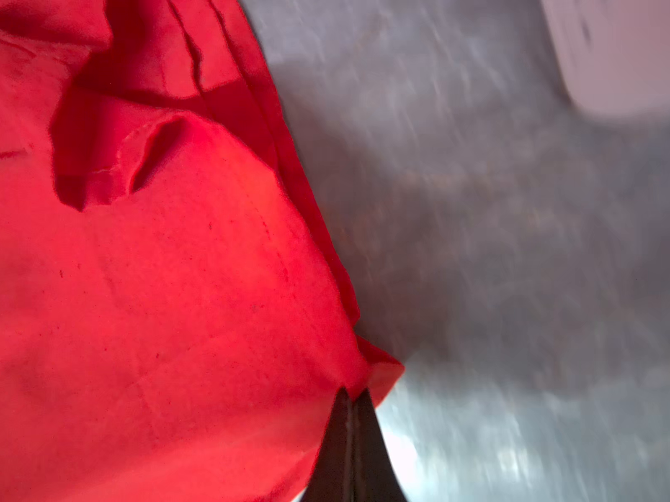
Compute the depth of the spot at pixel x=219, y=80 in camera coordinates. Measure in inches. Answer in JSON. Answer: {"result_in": 5.4}
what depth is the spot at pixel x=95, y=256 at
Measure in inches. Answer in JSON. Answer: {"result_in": 5.7}
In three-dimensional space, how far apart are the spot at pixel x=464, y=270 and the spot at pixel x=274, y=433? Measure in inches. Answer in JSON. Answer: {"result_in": 4.1}
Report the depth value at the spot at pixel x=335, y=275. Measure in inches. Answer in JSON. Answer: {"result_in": 4.9}
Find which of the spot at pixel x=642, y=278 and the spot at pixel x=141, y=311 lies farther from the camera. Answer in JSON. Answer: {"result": "spot at pixel x=141, y=311"}
